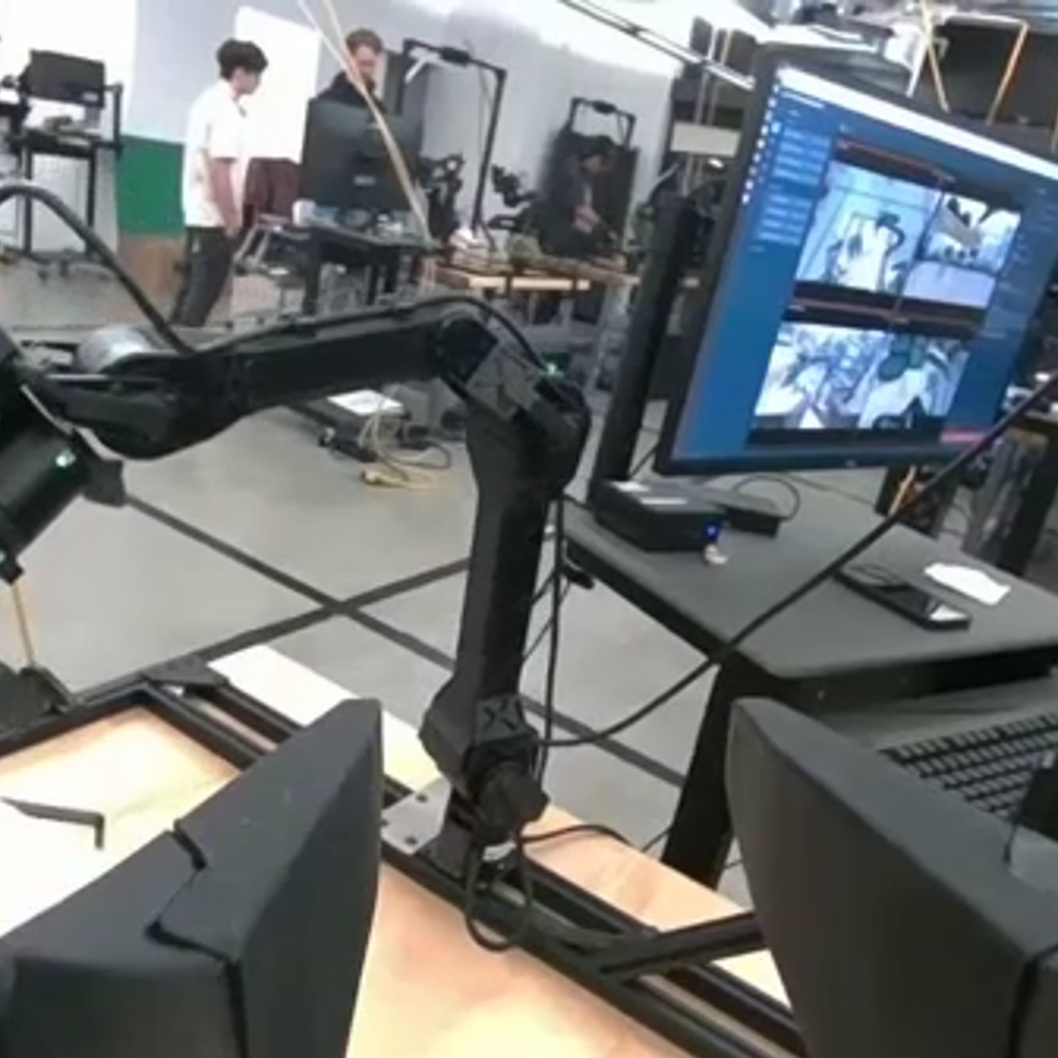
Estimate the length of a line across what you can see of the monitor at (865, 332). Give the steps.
Real size: about 38.4 cm
Opposite edges: (828, 464), (925, 119)
Size in the image = sqrt((925 - 828)^2 + (464 - 119)^2) = 358 px
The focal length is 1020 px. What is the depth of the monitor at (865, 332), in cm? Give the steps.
Distance from the camera = focal length * real size / size in the image = 1020 * 38.4 / 358 = 109.4 cm
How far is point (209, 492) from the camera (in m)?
3.895
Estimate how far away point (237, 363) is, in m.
0.550
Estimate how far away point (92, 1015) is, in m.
0.041
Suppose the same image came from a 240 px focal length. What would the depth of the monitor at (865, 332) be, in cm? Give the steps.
Distance from the camera = focal length * real size / size in the image = 240 * 38.4 / 358 = 25.7 cm
